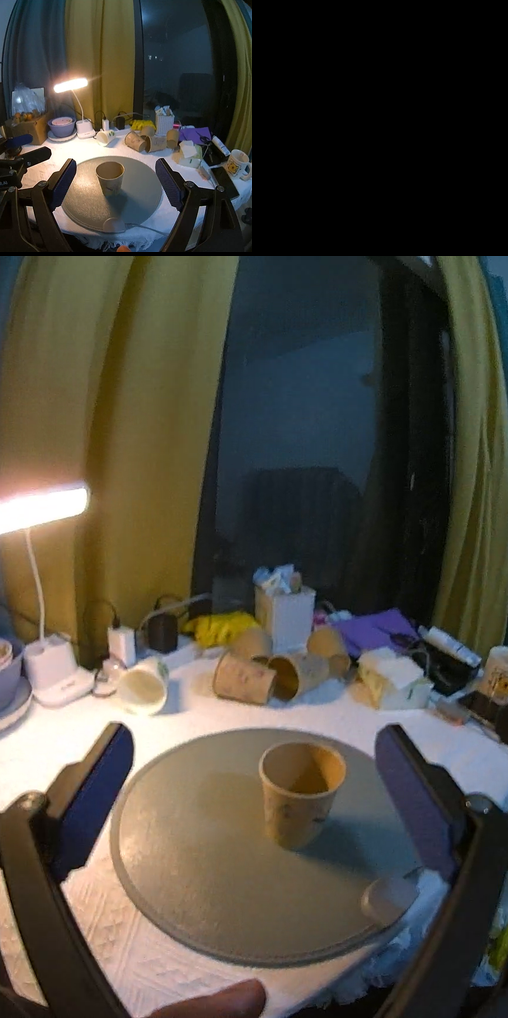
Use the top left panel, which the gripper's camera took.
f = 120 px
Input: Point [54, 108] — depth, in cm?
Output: 65.6 cm
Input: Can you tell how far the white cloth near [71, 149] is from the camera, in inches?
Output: 19.8 in
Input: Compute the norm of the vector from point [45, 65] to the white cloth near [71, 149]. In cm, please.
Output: 52.6 cm
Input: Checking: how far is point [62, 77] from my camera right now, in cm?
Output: 53.9 cm
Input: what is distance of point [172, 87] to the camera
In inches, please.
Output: 30.6 in
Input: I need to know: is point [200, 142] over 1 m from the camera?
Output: No
